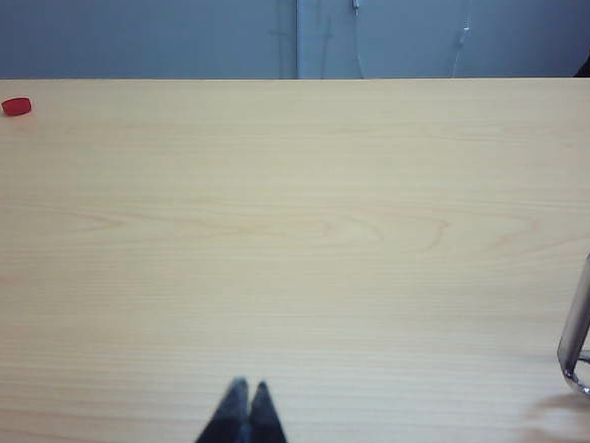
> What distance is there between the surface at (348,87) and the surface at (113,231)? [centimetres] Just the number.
41.6
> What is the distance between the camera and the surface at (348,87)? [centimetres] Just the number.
66.0
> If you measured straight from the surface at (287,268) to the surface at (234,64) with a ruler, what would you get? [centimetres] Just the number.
165.4
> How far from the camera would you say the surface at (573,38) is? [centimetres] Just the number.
173.3
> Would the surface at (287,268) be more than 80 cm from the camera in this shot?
No.
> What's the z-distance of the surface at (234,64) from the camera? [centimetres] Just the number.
183.0
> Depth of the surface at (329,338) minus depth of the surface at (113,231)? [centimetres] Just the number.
-9.6
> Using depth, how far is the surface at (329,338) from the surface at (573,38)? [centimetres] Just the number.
194.4
